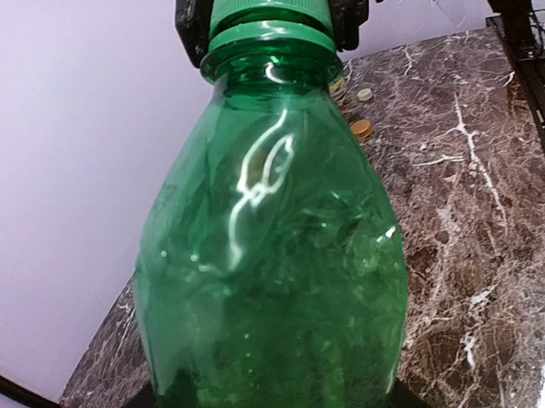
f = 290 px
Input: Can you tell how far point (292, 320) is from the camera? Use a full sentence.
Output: The z-distance from the camera to point (292, 320) is 52 mm.
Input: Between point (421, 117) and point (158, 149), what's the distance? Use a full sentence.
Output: The Euclidean distance from point (421, 117) to point (158, 149) measures 584 mm.
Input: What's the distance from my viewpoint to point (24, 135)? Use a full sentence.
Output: The range from the camera to point (24, 135) is 449 mm.
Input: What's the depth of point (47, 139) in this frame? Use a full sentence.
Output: Point (47, 139) lies at roughly 487 mm from the camera.
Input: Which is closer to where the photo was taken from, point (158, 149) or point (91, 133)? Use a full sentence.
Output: The nearer to the camera, of point (158, 149) and point (91, 133), is point (91, 133).
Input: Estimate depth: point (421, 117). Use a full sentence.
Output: Seen from the camera, point (421, 117) lies at a depth of 404 mm.
